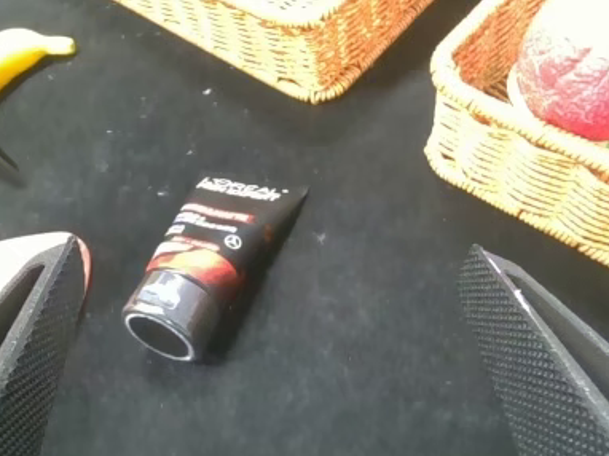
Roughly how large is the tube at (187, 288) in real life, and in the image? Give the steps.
Physical size ≈ 12.0 cm
Edges: (148, 347), (256, 185)
Apparent size = √((256 - 148)² + (347 - 185)²) = 195 px
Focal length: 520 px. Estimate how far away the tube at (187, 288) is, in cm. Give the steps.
Distance = focal length · physical size / apparent size = 520 · 12.0 / 195 = 32.0 cm
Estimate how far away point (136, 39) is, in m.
0.43
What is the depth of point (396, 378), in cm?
26.0
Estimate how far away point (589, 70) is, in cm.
19.7
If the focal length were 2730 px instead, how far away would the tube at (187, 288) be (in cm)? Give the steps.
Distance = focal length · physical size / apparent size = 2730 · 12.0 / 195 = 168.0 cm
